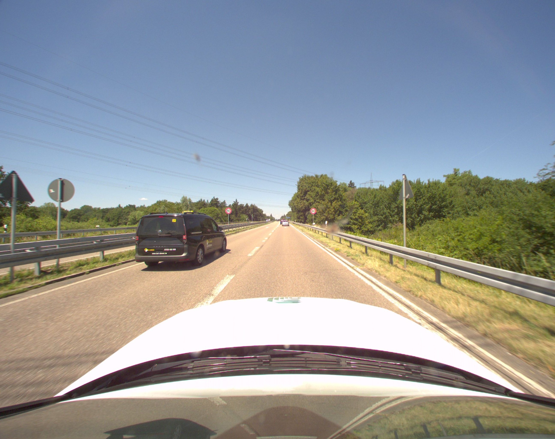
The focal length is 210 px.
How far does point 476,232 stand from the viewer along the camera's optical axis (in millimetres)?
5906

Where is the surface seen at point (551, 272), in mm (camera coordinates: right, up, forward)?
(5805, -1151, 4466)

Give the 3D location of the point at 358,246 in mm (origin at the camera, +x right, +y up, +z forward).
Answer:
(4232, -1537, 11470)

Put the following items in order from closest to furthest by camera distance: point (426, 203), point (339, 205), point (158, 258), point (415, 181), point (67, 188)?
point (158, 258) < point (67, 188) < point (339, 205) < point (426, 203) < point (415, 181)

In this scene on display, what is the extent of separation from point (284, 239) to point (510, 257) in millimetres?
12192

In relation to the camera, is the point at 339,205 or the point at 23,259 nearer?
the point at 23,259

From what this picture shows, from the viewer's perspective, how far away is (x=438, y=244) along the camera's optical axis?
22.3ft

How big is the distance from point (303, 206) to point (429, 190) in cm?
3522

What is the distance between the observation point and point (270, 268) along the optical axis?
6590 mm

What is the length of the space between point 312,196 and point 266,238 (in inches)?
1152

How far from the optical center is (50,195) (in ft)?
21.4

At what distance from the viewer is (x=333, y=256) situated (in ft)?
27.7

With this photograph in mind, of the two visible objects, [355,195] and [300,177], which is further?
[355,195]

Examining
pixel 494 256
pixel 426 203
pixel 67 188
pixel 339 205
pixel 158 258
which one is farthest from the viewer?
pixel 426 203

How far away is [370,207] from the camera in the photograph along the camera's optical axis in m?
56.1

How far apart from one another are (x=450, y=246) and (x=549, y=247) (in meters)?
1.97

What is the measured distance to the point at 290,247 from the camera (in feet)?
38.3

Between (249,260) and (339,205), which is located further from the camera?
(339,205)

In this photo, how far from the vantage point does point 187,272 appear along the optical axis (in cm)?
614

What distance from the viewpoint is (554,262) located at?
15.2ft

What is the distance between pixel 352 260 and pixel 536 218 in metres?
4.65

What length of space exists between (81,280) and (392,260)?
378 inches

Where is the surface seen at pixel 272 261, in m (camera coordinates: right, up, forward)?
(-0.32, -1.57, 7.70)
